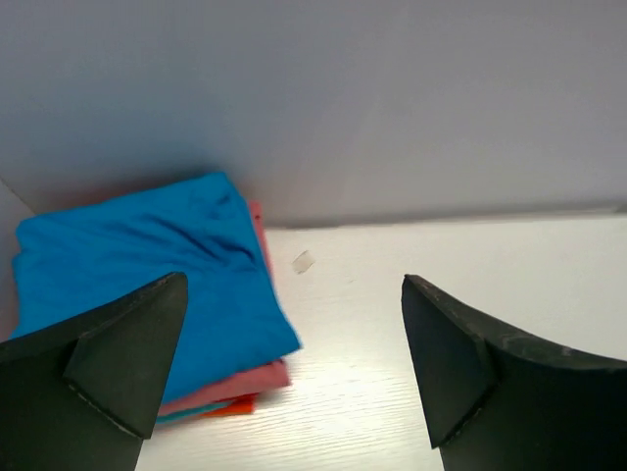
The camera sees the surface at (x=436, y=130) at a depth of 40.9 cm.
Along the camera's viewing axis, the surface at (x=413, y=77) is 34.4 cm out.
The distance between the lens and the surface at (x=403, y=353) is 46.2 cm.
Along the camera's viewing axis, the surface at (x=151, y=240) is 39.3 cm out.
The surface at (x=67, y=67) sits 29.8 cm from the camera.
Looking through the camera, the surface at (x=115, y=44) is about 28.7 cm away.
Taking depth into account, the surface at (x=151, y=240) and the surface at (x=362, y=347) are 26.9 cm apart.
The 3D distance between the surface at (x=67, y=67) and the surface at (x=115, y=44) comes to 4.6 cm.
